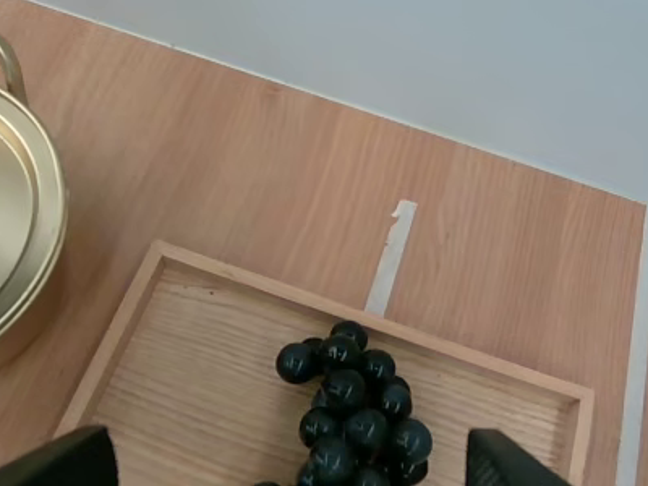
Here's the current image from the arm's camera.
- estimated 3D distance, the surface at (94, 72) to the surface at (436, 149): 0.235 m.
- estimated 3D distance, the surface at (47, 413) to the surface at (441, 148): 0.290 m.
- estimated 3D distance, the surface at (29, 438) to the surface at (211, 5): 0.273 m.
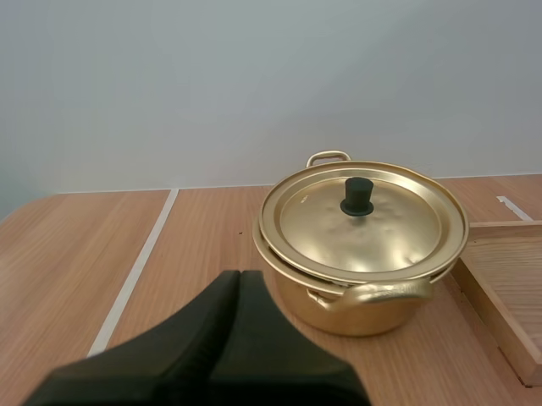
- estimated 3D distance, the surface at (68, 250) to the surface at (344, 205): 0.313 m.
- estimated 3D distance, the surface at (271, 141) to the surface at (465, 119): 0.265 m.
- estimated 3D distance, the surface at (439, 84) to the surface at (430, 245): 0.269 m.
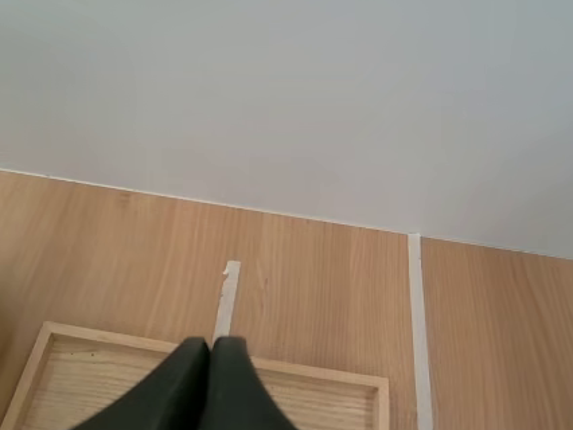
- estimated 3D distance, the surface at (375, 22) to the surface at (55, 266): 0.318 m.
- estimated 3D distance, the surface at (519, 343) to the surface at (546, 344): 0.024 m.
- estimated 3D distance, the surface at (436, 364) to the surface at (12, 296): 0.348 m.
